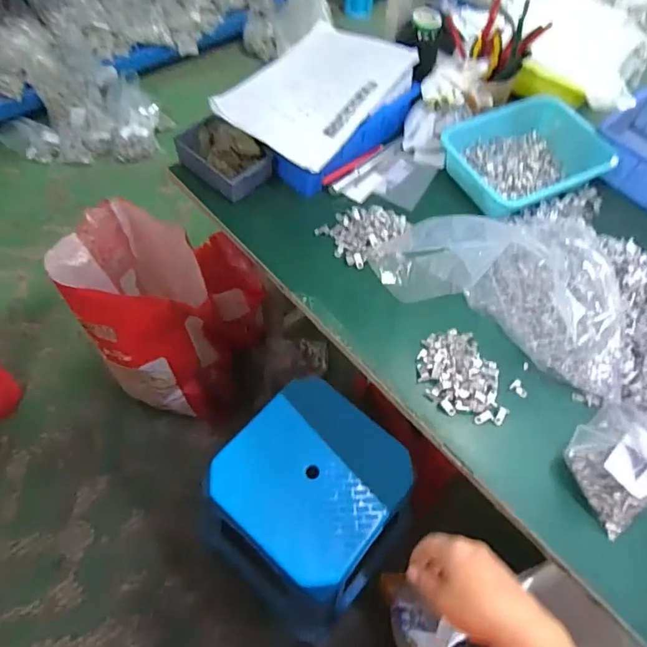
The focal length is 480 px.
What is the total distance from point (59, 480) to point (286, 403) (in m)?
0.766

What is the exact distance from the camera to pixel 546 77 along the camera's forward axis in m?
0.878

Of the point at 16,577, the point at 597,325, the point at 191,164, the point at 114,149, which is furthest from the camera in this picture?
the point at 114,149

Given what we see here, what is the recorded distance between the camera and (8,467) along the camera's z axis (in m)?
1.258

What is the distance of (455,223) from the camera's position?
2.111 feet

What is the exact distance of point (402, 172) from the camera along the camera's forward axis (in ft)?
2.786

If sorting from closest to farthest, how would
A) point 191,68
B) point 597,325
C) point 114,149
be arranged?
point 597,325, point 114,149, point 191,68

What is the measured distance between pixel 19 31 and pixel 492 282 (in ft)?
5.970

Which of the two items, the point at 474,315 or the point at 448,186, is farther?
the point at 448,186

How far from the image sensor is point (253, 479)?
828 millimetres

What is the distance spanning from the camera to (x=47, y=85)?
1603 mm

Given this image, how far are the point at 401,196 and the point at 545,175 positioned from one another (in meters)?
0.244

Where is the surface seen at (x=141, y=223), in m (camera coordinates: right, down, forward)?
(-0.383, -0.211, 1.017)

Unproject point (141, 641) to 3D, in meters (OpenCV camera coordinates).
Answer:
(-0.413, 0.721, 1.097)

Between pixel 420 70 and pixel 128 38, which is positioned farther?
pixel 128 38

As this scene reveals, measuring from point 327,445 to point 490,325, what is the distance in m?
0.358

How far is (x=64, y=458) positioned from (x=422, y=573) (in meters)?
1.162

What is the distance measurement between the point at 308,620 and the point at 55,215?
156.0 cm

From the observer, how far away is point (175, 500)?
1231mm

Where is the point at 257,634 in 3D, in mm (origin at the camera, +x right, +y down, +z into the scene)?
(-149, 698, 1085)

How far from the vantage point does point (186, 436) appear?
1.292 meters

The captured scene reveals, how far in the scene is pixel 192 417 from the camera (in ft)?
4.303

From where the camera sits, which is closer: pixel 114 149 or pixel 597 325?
pixel 597 325
